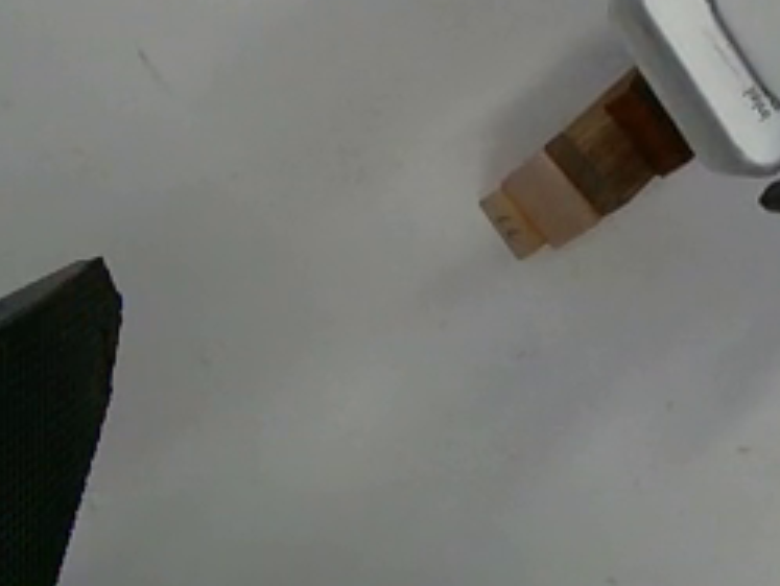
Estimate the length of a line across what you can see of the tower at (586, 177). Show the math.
Real size ≈ 2.8 cm
Endpoints: (557, 136), (609, 210)
Apparent size = √((609 - 557)² + (210 - 136)²) = 90 px
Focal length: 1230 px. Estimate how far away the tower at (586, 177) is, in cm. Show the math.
Distance = focal length × real size / apparent size = 1230 × 2.8 / 90 = 38.3 cm
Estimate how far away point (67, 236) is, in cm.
35.8
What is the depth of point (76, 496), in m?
0.139
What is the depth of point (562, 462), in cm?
40.3
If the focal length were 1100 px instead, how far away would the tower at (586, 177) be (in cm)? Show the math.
Distance = focal length × real size / apparent size = 1100 × 2.8 / 90 = 34.2 cm
